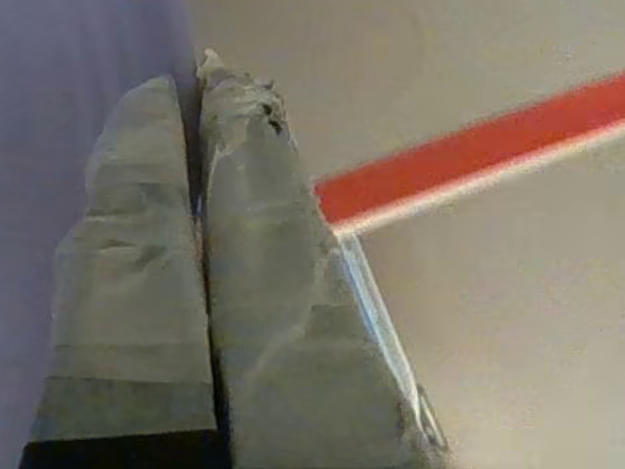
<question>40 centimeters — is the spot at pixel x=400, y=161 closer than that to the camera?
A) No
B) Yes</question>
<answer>B)</answer>
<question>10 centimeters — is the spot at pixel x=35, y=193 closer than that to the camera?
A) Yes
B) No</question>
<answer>B)</answer>
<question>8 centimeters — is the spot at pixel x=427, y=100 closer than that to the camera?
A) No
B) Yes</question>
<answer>A)</answer>
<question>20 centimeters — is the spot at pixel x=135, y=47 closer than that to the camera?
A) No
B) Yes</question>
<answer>B)</answer>
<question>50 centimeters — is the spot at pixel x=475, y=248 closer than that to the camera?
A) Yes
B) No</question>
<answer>A)</answer>
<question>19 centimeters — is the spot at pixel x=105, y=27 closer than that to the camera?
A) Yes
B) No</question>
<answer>A)</answer>
